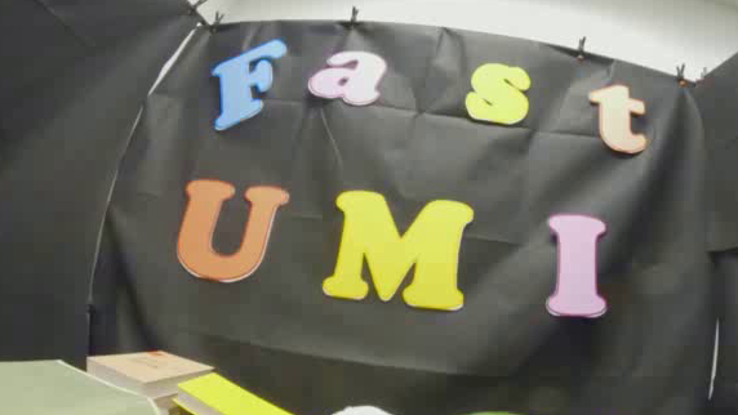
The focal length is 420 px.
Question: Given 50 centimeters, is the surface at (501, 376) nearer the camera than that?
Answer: no

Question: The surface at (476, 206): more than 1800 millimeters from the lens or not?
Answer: no

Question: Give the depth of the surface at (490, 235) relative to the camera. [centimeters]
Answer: Roughly 106.9 centimeters.

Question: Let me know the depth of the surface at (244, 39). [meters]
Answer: It's roughly 1.561 meters from the lens.

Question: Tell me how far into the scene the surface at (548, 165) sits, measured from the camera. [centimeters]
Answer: Its depth is about 113.1 centimeters.

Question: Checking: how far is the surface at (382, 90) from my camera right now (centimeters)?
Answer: Somewhere near 131.7 centimeters.

